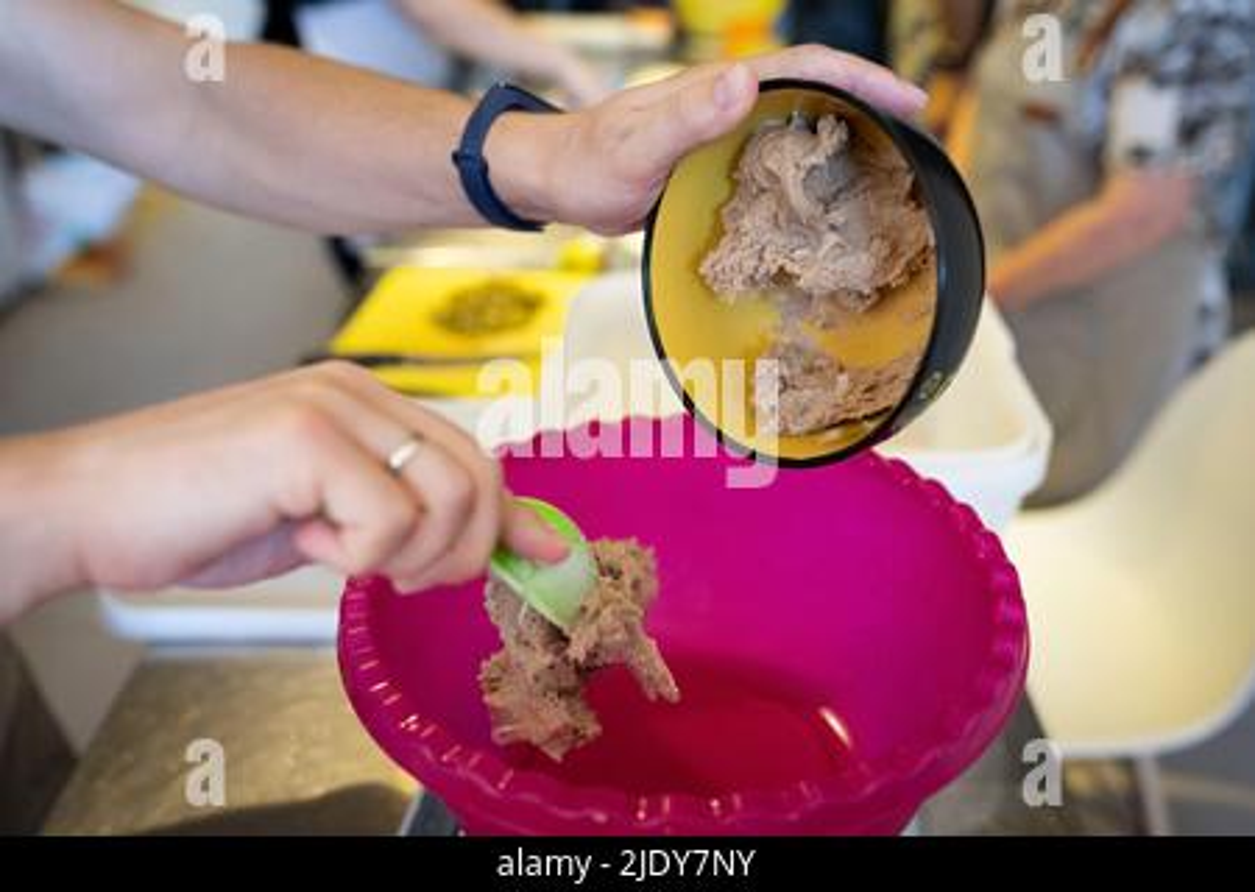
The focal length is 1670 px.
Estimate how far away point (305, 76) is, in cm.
82.0
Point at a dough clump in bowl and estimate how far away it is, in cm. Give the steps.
Position in the image: (821, 263)
Opposite edges: (821, 118), (821, 430)
Apparent size = 430 − 118 = 312 px
Actual size ≈ 12.3 cm
Distance = focal length × actual size ÷ apparent size = 1670 × 12.3 ÷ 312 = 65.8 cm
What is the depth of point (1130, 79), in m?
1.105
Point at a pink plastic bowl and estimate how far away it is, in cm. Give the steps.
Position in the image: (754, 648)
Opposite edges: (352, 698), (1022, 620)
Apparent size = √((1022 − 352)² + (698 − 620)²) = 675 px
Actual size ≈ 28.9 cm
Distance = focal length × actual size ÷ apparent size = 1670 × 28.9 ÷ 675 = 71.5 cm
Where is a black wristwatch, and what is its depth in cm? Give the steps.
Position in the image: (478, 163)
Opposite edges: (489, 221), (500, 85)
Apparent size = √((500 − 489)² + (221 − 85)²) = 136 px
Actual size ≈ 6.4 cm
Distance = focal length × actual size ÷ apparent size = 1670 × 6.4 ÷ 136 = 78.6 cm
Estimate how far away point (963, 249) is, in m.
0.598
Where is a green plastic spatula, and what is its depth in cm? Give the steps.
Position in the image: (550, 578)
Opposite edges: (539, 500), (564, 631)
Apparent size = √((564 − 539)² + (631 − 500)²) = 133 px
Actual size ≈ 5.0 cm
Distance = focal length × actual size ÷ apparent size = 1670 × 5.0 ÷ 133 = 62.8 cm
